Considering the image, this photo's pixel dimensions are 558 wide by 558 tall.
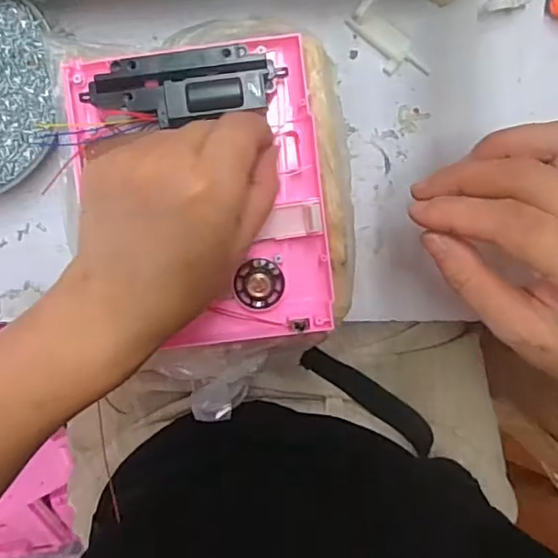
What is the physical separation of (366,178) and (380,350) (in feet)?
0.460

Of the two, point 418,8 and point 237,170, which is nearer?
point 237,170

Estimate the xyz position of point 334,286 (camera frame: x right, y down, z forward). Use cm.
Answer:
(3.0, 0.3, 31.2)

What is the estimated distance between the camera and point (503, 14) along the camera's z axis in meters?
0.329

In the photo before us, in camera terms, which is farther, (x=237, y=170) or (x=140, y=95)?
(x=140, y=95)

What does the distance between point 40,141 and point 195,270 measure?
149 millimetres

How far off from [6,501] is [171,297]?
741mm

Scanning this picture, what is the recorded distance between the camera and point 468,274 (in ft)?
0.838

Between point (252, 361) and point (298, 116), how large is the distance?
14.8 centimetres

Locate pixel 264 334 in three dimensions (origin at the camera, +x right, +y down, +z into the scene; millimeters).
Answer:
(-9, 30, 318)

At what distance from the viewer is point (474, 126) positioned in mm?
341

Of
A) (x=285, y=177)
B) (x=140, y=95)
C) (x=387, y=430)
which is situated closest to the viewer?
(x=140, y=95)

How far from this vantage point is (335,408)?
0.426 meters

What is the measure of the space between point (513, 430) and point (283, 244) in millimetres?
427

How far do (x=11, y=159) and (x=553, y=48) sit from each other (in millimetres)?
331

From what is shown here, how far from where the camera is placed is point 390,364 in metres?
0.428

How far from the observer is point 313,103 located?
0.295 m

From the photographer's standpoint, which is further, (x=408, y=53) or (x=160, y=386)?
(x=160, y=386)

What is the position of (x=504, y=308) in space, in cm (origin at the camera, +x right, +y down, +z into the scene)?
(9.9, 1.2, 25.5)

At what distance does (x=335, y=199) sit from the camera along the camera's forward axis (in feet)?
1.003

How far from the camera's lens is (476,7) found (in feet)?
1.067

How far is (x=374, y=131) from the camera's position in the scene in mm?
340

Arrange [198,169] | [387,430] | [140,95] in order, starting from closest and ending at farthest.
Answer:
[198,169] < [140,95] < [387,430]
